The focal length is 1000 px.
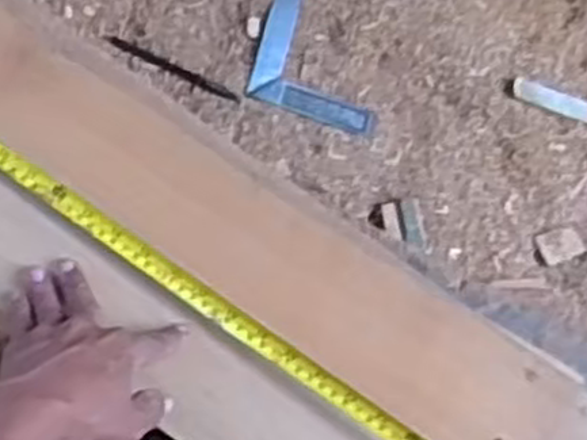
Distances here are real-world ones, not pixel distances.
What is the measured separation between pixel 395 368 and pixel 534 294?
374 millimetres

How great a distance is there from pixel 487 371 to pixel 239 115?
364mm

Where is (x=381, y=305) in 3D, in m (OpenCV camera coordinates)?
(0.063, 0.062, 0.731)

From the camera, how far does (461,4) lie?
1.04 m

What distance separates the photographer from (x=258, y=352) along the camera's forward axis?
0.70m

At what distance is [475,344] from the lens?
735mm

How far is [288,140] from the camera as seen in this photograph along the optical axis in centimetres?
97.1

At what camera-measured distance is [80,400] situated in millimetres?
567

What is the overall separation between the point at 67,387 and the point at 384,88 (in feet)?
1.82

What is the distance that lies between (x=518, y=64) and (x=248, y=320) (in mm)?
500

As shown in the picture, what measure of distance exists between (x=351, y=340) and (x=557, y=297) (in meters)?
0.42

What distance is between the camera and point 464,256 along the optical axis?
1.01 m

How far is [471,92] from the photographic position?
1035 mm

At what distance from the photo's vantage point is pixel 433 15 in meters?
1.01

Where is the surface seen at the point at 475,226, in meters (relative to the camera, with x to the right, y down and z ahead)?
(0.184, 0.007, 1.036)

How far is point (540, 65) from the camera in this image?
3.537ft

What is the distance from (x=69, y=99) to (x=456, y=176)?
1.519ft

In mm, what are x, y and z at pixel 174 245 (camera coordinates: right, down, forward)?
(-87, 19, 722)
